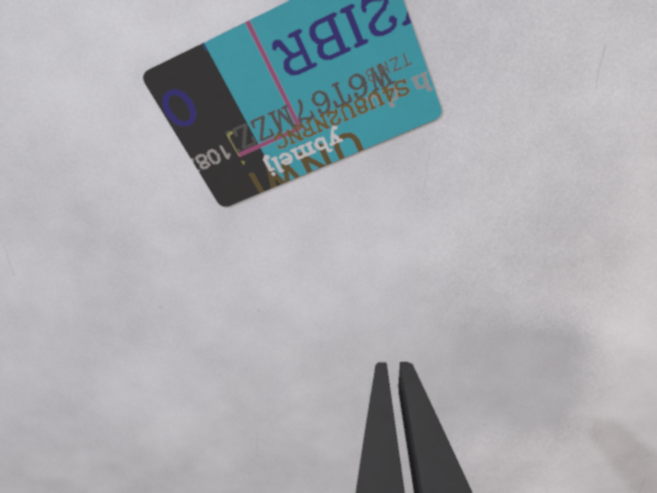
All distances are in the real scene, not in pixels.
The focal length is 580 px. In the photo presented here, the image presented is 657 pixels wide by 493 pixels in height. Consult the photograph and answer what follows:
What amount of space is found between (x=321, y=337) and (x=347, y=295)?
2.4 cm

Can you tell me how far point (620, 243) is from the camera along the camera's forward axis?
222 mm

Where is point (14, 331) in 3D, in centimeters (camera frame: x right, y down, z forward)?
(-13.2, 3.6, 24.2)

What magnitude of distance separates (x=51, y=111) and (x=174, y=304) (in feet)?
0.282

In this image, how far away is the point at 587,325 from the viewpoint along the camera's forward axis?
0.242m

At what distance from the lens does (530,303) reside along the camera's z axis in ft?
0.775

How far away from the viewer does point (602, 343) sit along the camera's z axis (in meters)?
0.248

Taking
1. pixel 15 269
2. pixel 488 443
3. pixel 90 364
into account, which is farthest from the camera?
pixel 488 443

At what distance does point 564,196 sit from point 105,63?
0.542 feet

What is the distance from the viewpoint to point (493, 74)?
0.618ft

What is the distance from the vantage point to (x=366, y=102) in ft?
0.630

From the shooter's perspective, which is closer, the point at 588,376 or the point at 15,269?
the point at 15,269

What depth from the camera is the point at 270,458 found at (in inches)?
11.19

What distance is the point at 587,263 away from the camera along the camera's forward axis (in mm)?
226

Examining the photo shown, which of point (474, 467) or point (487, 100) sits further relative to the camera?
point (474, 467)

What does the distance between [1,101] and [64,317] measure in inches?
3.57

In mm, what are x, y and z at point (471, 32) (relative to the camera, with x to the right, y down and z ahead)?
(45, -67, 181)
